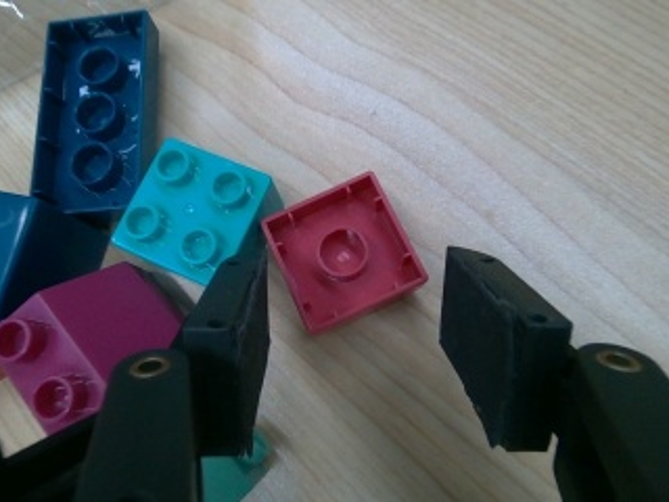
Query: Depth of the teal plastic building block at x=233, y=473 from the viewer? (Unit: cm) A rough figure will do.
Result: 9cm
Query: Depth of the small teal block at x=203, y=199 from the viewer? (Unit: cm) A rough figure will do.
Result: 11cm
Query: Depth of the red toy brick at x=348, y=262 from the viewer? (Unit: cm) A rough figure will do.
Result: 12cm
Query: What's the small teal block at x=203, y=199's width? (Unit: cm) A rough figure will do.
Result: 3cm
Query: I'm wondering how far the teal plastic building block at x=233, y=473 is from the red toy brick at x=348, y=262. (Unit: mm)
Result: 54mm
